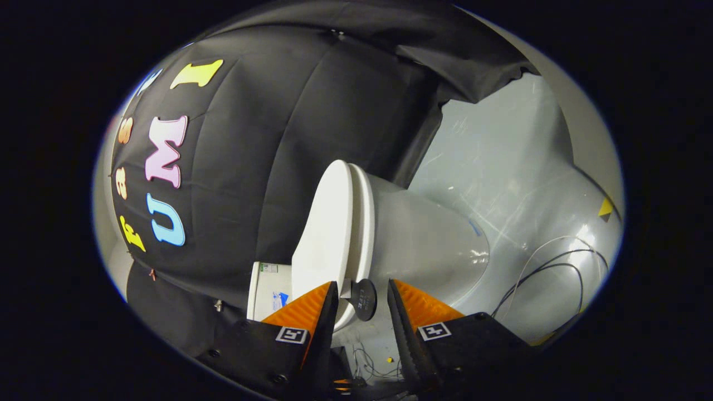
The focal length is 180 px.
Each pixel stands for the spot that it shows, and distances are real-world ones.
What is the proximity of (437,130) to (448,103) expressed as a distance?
186 millimetres

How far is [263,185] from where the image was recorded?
2.109 feet

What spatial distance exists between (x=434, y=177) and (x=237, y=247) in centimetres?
96.5

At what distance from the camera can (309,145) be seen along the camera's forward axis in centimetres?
62.3

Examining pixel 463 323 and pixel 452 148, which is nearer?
pixel 463 323

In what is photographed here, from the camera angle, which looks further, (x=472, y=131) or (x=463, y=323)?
(x=472, y=131)

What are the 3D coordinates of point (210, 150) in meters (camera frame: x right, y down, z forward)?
(-0.585, -0.255, 0.492)

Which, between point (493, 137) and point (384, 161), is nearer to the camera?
point (493, 137)

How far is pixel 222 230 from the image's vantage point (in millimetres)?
669

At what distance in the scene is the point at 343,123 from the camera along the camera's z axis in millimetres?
616

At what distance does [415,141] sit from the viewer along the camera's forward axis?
28.74 inches

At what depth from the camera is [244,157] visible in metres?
0.561

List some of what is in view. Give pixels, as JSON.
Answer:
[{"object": "toilet lid", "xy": [326, 234]}]

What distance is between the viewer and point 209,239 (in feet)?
2.171

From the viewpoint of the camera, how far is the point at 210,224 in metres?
0.634

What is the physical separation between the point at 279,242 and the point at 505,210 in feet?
2.939

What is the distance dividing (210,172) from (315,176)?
457 millimetres

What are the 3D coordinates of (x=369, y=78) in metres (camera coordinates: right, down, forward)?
(0.029, -0.575, 0.533)
